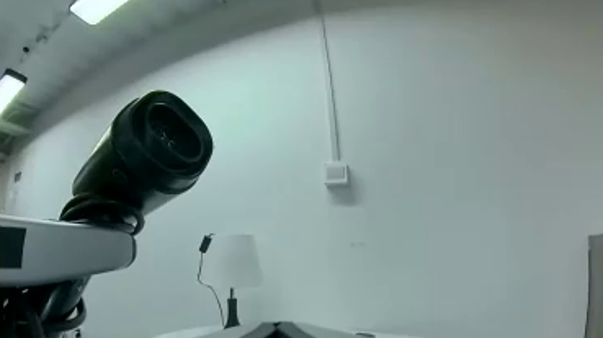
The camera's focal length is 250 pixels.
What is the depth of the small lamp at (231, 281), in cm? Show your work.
True size: about 17.5 cm
Opposite edges: (206, 281), (260, 281)
Size in the image = 260 - 206 = 54 px
Distance = focal length * true size / size in the image = 250 * 17.5 / 54 = 81.0 cm
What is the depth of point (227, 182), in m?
1.103
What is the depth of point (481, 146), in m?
0.745
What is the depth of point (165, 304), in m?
1.115
